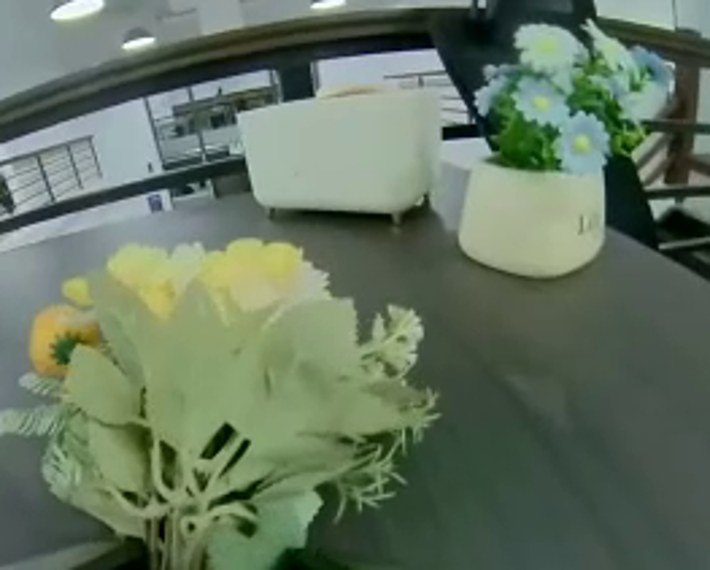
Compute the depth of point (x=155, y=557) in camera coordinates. Depth: 3.0 inches.
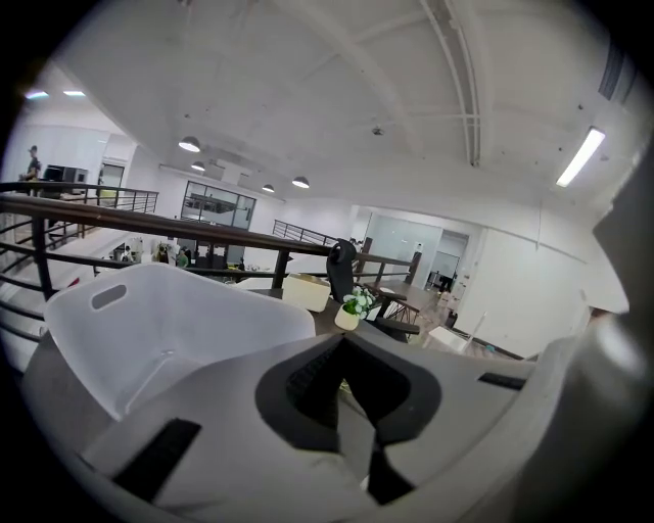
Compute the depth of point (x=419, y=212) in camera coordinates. Depth: 122.6 inches.
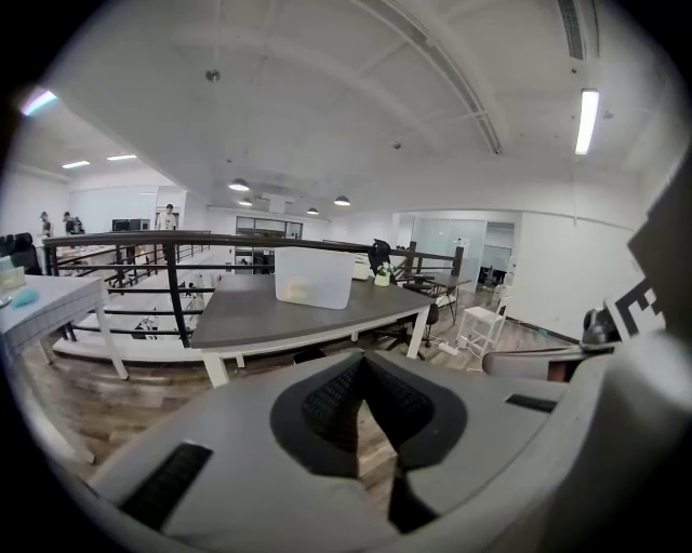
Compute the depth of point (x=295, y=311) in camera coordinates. Depth: 23.2 inches.
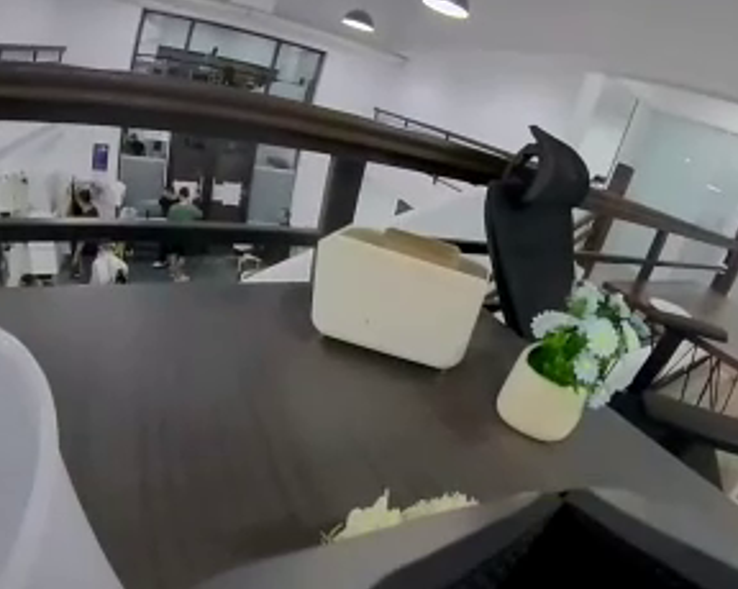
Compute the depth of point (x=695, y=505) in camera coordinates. Depth: 11.7 inches.
